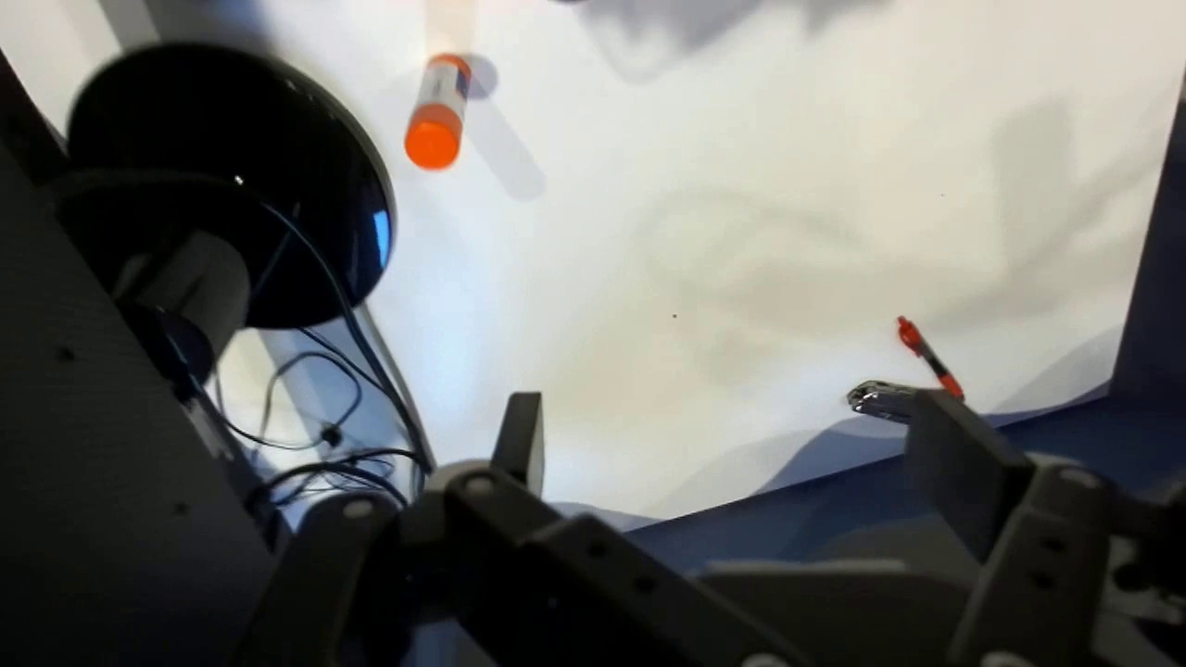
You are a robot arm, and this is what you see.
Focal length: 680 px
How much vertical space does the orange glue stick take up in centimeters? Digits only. 9.8
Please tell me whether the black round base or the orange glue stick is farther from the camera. black round base
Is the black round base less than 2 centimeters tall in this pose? No.
